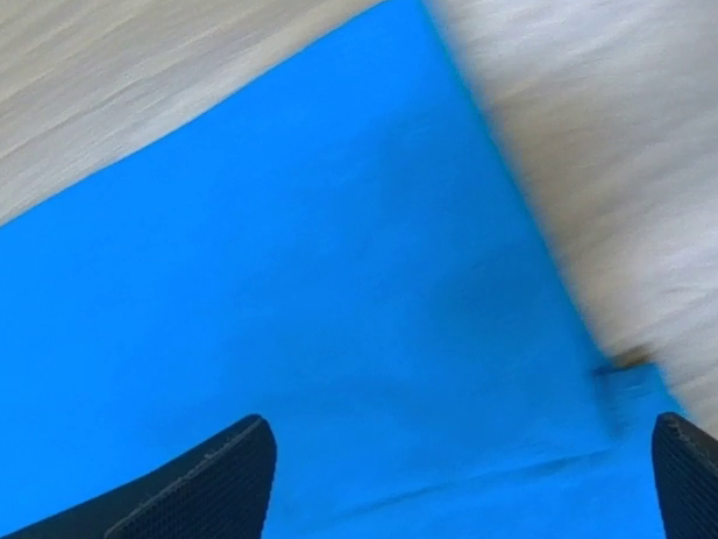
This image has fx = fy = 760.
Q1. How far from the camera would you say the spot at pixel (285, 525) is in centimeters? Leave out the unit.
A1. 23.9

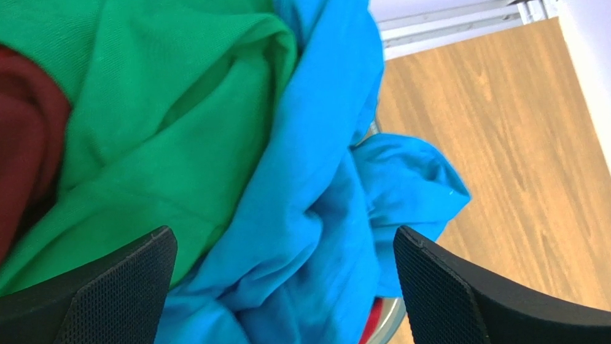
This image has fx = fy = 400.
Q2. How far from the camera would you say the spot at pixel (243, 315) is in centimeters? Leave out the unit.
A2. 21.1

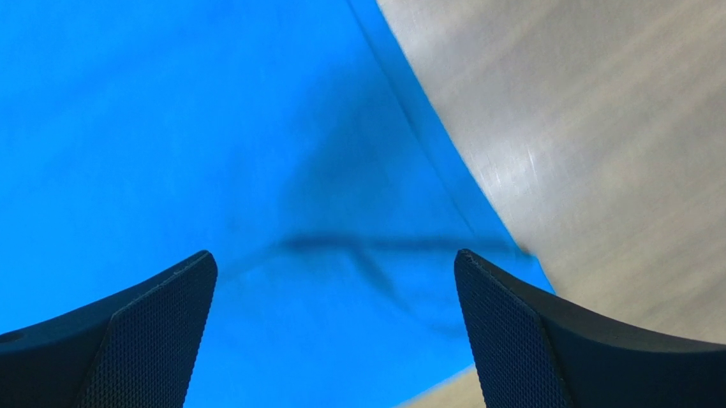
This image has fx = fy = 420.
Q3. How far from the camera would you say the spot at pixel (107, 108) is in centimeters? Leave out the unit.
A3. 19.2

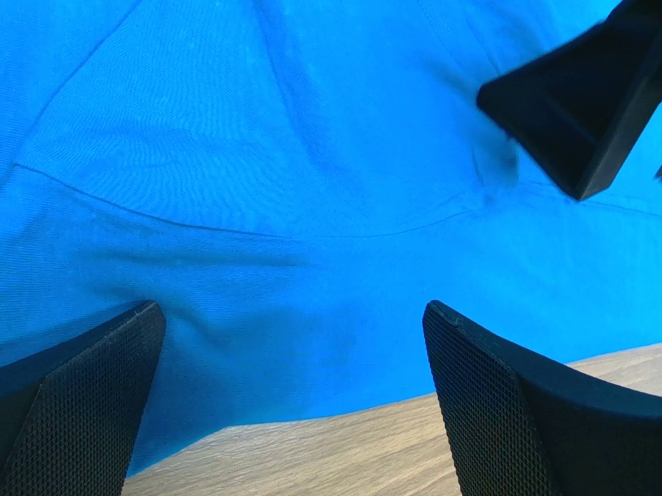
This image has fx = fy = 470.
Q4. How far from the camera would you say the spot at pixel (193, 39) is in centimeters? Leave out the unit.
A4. 15.8

